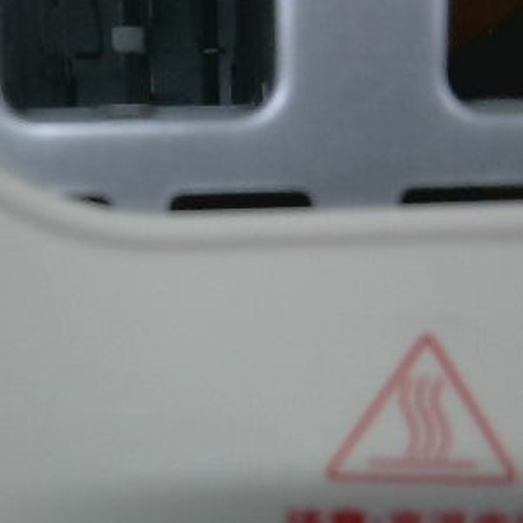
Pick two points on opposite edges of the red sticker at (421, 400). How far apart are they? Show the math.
True size ≈ 1.4 cm
Edge pixels: (421, 337), (421, 483)
Apparent size = 483 − 337 = 146 px
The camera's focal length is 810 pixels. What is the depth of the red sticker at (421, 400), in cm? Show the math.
Depth = focal length × true size / apparent size = 810 × 1.4 / 146 = 7.8 cm
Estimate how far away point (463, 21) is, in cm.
9.5
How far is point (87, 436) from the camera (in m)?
0.075
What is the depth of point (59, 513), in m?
0.076
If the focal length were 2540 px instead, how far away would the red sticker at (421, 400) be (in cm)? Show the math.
Depth = focal length × true size / apparent size = 2540 × 1.4 / 146 = 24.4 cm
